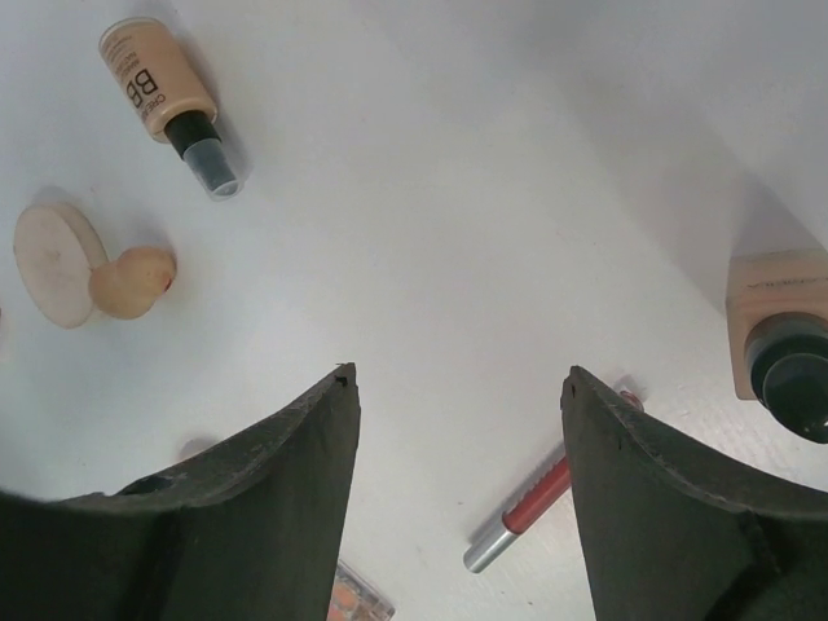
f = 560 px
Question: Going by the picture, should the tan bottle seen at 791,304 be shifted right or left to make it less off-centre?
A: left
B: right
Answer: A

Question: To carry something from the tan bottle seen at 791,304 over to the round powder disc, which direction in the camera image does the arm travel, right or left?
A: left
B: right
Answer: A

Question: If the camera turned toward the round powder disc and badly overshot, from which edge of the view would the round powder disc leave, right or left?
A: left
B: right
Answer: B

